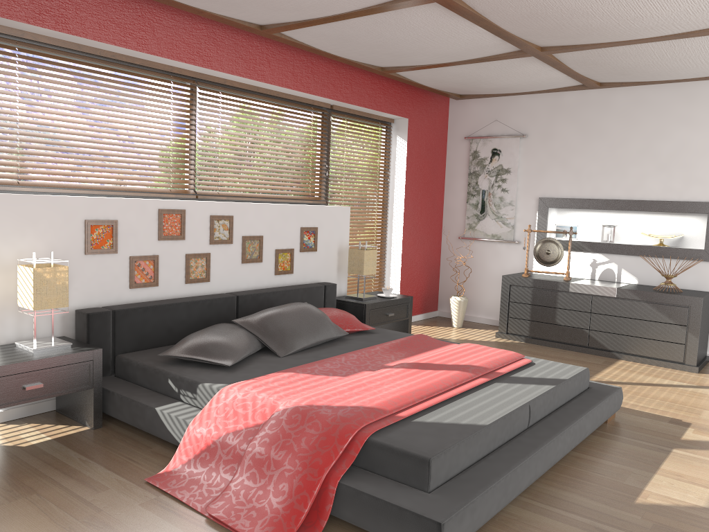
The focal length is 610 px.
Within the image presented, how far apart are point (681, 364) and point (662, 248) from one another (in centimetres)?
111

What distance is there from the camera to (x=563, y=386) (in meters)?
3.33

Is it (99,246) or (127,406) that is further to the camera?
(99,246)

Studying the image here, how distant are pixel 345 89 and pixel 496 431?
3.58 metres

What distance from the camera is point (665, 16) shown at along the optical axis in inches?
134

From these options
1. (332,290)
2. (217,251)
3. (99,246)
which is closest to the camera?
(99,246)

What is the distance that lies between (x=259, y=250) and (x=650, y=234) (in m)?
3.67

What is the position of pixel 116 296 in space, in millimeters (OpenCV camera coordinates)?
(-1436, 186, 3707)

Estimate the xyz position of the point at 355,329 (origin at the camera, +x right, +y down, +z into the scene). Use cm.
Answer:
(1, 45, 432)

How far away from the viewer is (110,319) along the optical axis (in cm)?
349

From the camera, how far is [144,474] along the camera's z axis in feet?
8.88

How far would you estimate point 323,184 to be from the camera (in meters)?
5.56

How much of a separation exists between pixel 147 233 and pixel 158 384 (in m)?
1.05

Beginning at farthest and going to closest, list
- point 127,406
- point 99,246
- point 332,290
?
point 332,290 > point 99,246 > point 127,406

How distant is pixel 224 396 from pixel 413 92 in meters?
4.25

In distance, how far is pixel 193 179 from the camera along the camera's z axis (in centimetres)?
439

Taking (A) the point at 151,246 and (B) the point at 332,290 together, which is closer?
(A) the point at 151,246

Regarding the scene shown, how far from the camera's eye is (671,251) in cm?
546

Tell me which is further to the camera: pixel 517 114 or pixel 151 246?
pixel 517 114

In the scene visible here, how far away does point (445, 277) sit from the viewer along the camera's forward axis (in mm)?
6907

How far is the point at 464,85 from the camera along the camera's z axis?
552 cm

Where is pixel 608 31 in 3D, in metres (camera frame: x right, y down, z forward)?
(1.54, -1.42, 3.72)

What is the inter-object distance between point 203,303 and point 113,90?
1.47m
